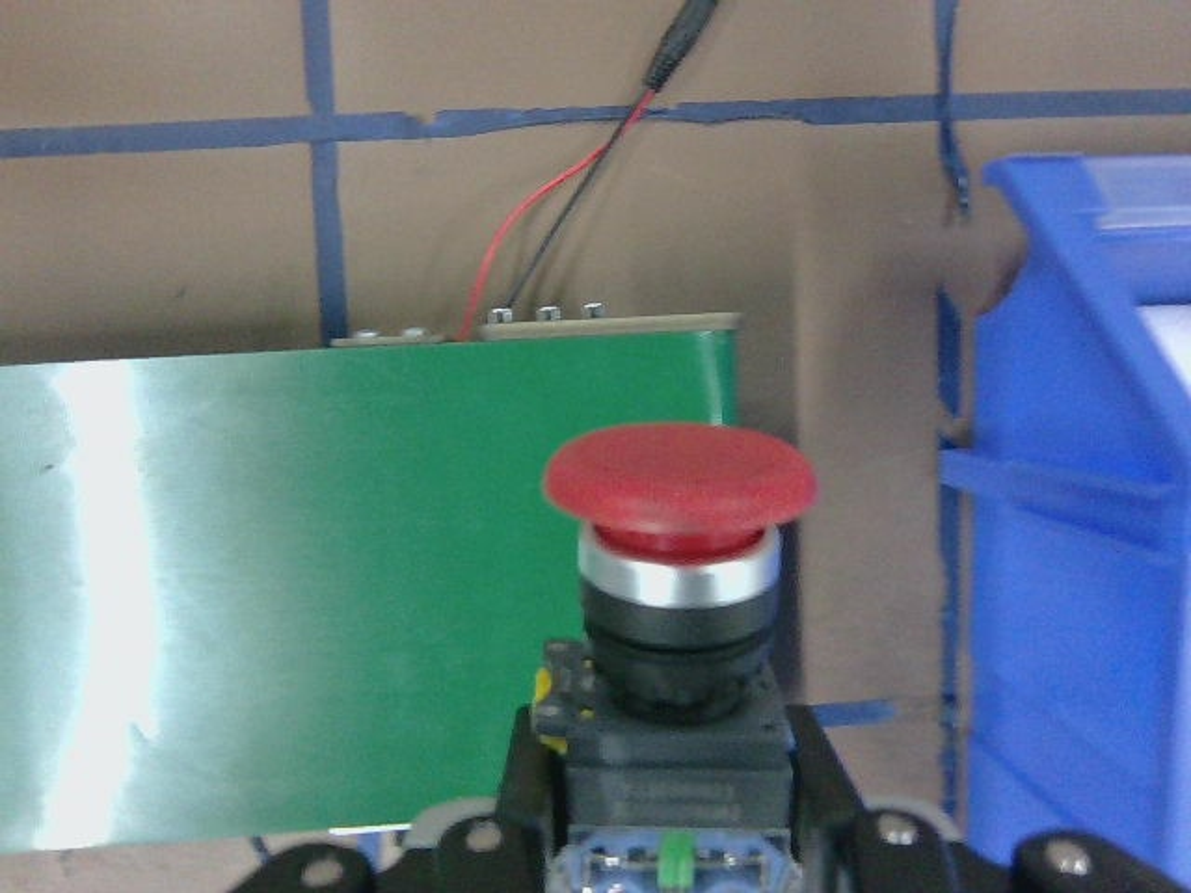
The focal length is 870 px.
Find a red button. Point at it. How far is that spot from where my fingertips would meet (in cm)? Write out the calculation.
Where the fingertips would meet: at (662, 758), depth ~ 16.0 cm
Red button: at (672, 492), depth ~ 12.8 cm
Forward = object depth - fingertip depth = 12.8 - 16.0 = -3.2 cm
Right of the fingertips ~ -0.1 cm
Down from the fingertips ~ -5.1 cm
Straight-line distance = sqrt(forward**2 + right**2 + down**2) = sqrt((-3.2)**2 + (-0.1)**2 + (-5.1)**2) = 6.0 cm
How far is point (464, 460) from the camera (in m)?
0.263
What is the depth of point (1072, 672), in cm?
27.7
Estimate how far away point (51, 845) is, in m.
0.264
